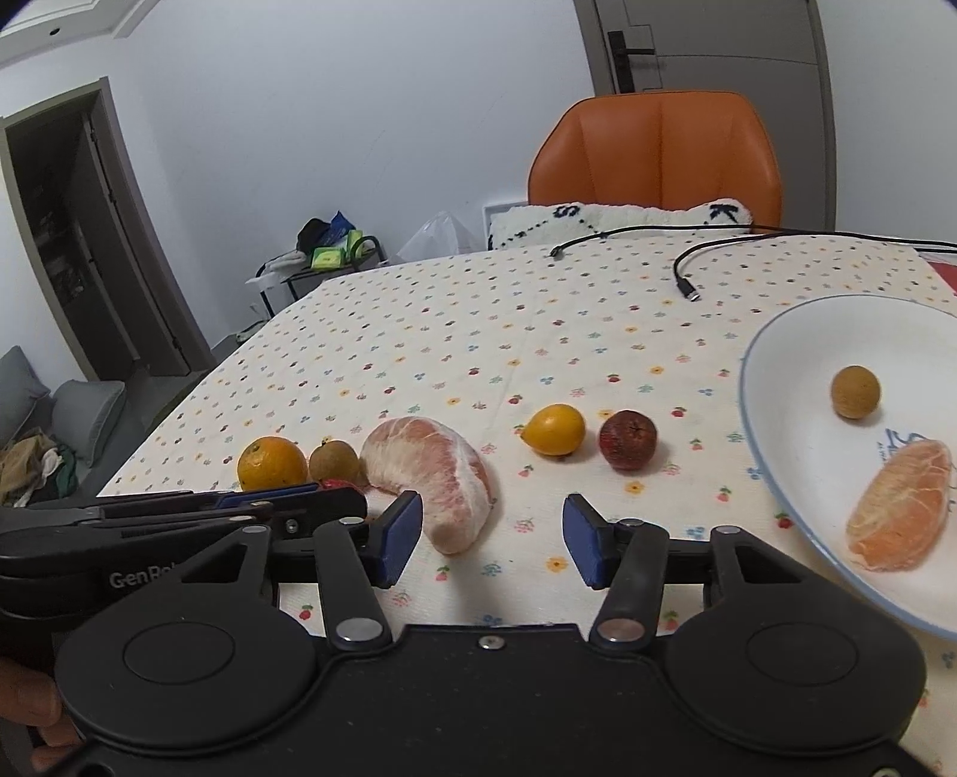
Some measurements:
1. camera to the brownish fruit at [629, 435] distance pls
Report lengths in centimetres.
18.2 cm
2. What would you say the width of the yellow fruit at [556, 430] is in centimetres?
2.4 cm
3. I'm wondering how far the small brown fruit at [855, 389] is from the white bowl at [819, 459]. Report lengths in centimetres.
3.8 cm
